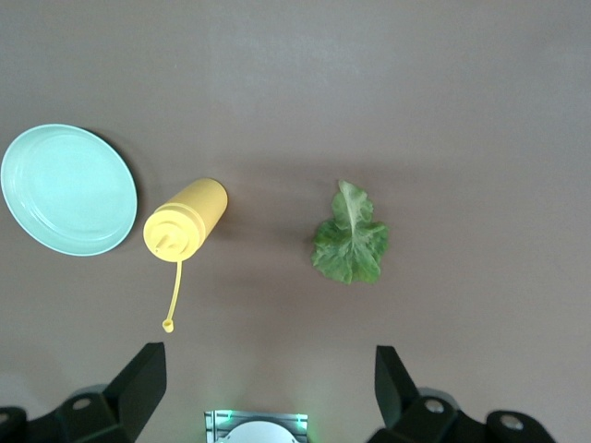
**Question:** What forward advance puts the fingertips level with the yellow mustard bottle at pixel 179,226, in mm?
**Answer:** The yellow mustard bottle at pixel 179,226: 226 mm.

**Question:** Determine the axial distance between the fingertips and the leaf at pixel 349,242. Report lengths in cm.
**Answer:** The leaf at pixel 349,242 is 38.0 cm ahead.

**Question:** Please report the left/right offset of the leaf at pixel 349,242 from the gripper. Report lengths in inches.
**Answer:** For the leaf at pixel 349,242: 3.7 in right.

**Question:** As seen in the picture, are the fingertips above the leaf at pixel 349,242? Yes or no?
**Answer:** No.

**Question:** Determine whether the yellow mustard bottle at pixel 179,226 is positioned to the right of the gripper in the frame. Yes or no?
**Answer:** No

